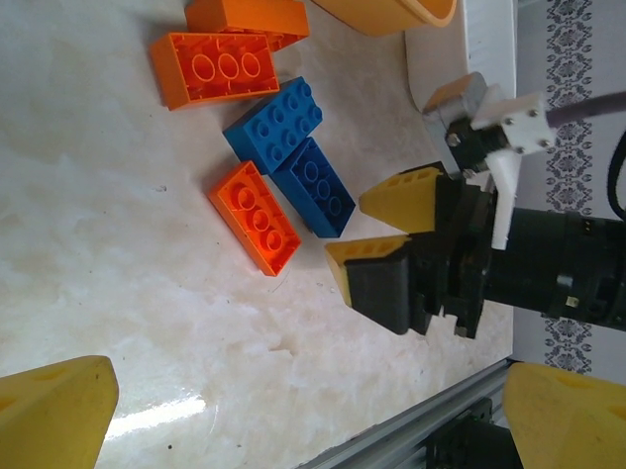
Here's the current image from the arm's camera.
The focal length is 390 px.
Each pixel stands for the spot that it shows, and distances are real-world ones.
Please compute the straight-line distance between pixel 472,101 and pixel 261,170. around 4.6 inches
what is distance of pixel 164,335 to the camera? around 7.7 inches
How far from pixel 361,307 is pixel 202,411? around 4.2 inches
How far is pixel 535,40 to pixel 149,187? around 33.6 inches
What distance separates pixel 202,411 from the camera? around 8.3 inches
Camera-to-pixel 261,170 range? around 9.0 inches
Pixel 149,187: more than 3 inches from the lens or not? yes
